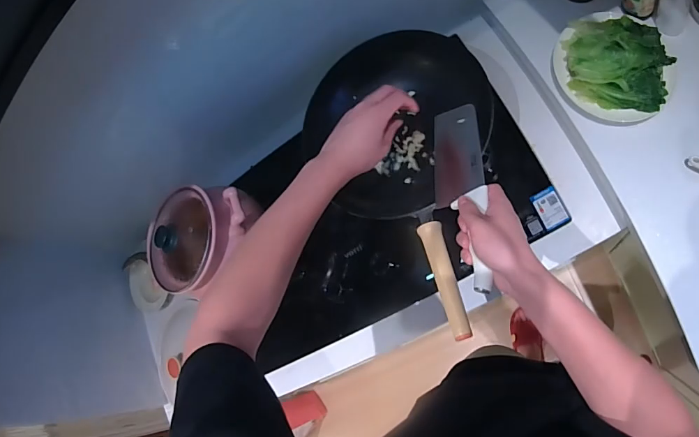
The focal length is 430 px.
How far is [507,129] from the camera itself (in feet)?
2.38

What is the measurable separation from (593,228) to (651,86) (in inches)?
9.98

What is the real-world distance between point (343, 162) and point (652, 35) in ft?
1.74

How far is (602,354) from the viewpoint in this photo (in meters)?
0.33

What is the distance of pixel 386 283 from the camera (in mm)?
774

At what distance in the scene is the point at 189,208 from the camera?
0.72 m

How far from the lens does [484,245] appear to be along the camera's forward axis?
42.8 cm

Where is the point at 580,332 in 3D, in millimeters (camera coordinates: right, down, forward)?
(215, 106, 353)

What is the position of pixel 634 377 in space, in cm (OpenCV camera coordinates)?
(25.6, 14.2, 30.9)

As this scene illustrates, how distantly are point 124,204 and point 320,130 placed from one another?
1.763 ft

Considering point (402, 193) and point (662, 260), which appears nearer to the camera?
point (662, 260)

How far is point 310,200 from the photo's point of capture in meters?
0.48

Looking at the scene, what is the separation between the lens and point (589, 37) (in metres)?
0.55

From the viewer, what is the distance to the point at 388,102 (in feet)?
1.72

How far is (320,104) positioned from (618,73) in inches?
19.13

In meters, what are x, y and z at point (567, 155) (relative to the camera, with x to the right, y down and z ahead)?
(0.368, -0.114, 0.668)

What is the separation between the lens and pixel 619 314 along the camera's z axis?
116.6 cm

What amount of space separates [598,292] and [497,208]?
40.99 inches

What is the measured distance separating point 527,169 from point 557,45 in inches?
8.74
